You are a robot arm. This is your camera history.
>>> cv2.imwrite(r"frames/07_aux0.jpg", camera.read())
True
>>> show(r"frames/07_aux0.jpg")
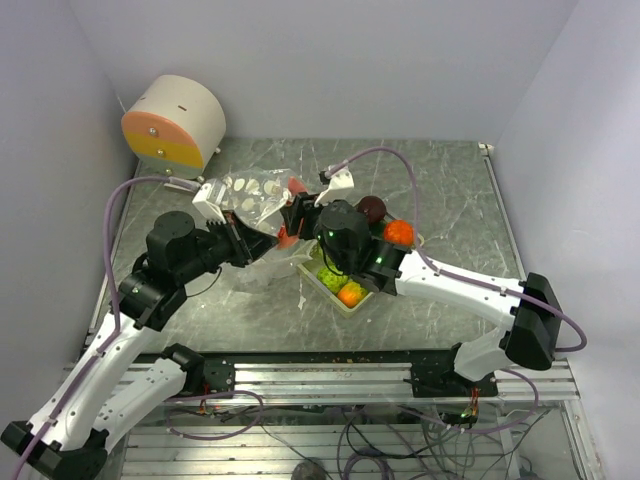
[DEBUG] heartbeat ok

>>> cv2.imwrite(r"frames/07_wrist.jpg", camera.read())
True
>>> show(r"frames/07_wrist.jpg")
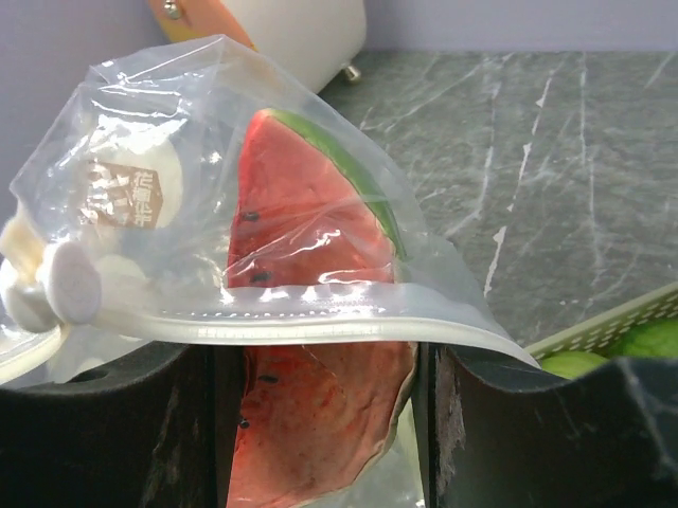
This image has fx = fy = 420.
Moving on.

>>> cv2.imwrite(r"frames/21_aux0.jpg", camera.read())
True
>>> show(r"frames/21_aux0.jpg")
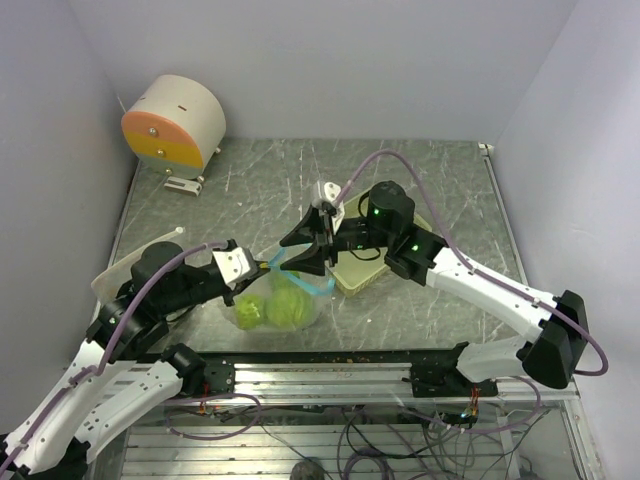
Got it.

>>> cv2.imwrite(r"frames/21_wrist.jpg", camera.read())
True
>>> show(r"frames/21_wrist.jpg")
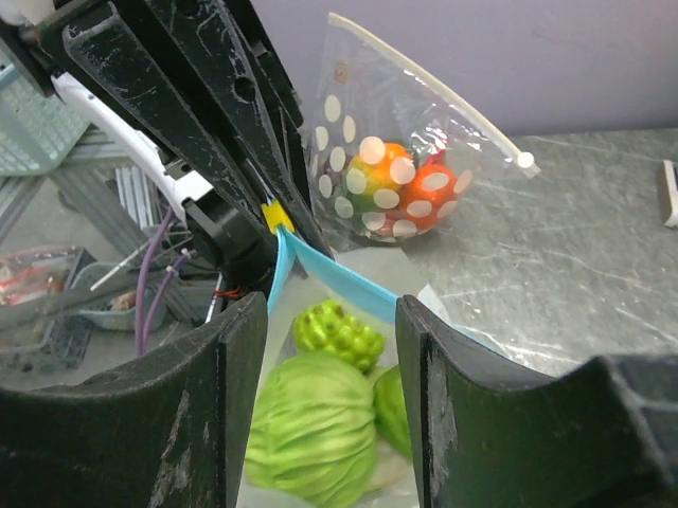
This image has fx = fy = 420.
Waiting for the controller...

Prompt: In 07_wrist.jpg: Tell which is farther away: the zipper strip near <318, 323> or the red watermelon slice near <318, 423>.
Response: the red watermelon slice

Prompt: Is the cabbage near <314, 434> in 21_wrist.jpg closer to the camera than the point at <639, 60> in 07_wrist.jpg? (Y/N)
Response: Y

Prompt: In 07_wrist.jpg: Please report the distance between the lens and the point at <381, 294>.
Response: 11.8 centimeters

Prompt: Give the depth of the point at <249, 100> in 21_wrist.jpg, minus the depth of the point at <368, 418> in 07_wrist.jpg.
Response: 3.0 centimeters

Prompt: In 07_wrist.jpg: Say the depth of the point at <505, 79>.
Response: 53.9 centimeters

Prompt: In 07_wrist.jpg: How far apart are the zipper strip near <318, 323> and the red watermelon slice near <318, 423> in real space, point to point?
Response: 4.3 centimeters

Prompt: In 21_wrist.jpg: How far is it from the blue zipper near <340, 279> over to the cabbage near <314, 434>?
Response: 10.3 centimeters

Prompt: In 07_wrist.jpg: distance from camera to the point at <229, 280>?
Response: 12.8 centimeters

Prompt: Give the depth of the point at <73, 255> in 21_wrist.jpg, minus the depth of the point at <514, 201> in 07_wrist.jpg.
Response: 104.5 centimeters

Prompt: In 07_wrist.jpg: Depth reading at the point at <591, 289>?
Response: 38.4 centimeters

